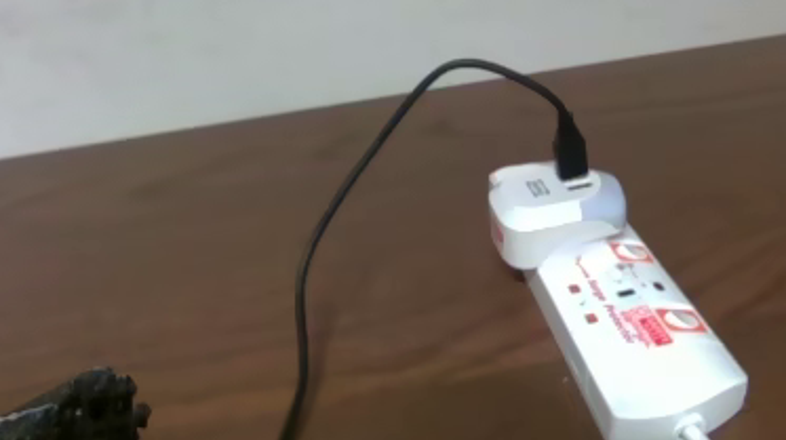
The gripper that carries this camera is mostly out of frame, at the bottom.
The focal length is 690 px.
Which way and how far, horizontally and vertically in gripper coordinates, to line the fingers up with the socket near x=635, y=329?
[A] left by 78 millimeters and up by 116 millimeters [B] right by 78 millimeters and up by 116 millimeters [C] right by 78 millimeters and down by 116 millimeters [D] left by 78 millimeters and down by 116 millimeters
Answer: C
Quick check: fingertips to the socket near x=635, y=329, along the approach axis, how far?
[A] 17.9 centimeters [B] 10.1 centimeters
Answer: A
